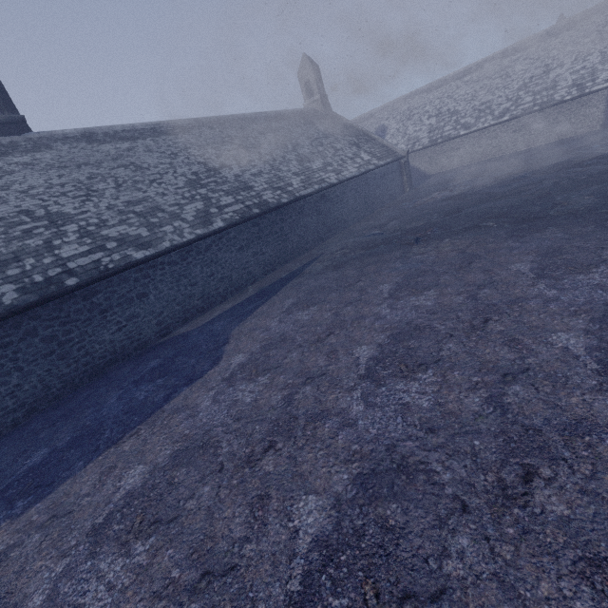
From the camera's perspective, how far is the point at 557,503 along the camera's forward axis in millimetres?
2947

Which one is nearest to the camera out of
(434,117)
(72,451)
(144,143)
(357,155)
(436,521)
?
(436,521)

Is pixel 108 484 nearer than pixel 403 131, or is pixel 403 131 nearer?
pixel 108 484

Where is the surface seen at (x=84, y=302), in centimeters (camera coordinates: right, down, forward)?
(-684, -4, 945)

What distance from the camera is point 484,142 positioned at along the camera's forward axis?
29.2 m

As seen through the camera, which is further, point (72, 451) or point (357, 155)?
point (357, 155)

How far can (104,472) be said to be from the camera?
546 centimetres

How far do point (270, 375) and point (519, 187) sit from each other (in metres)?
15.9

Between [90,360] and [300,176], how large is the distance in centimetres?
1409

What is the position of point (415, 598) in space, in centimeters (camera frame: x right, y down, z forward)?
(97, 256, 265)

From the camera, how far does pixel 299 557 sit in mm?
3229

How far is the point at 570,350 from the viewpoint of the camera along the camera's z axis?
15.2ft

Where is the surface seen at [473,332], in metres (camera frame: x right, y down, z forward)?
(3.21, 0.55, 5.75)

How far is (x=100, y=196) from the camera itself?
12.1 m

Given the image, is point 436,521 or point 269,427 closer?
point 436,521

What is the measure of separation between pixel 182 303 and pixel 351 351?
25.7ft

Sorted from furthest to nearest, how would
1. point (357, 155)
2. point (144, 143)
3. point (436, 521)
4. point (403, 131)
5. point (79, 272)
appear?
1. point (403, 131)
2. point (357, 155)
3. point (144, 143)
4. point (79, 272)
5. point (436, 521)

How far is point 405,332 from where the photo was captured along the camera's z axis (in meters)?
6.48

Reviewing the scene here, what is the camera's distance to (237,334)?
932 centimetres

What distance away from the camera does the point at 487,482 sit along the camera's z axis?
331 centimetres

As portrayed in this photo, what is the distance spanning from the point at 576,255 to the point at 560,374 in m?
4.61

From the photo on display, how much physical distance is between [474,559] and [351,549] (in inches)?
44.9

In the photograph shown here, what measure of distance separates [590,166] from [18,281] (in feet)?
75.9
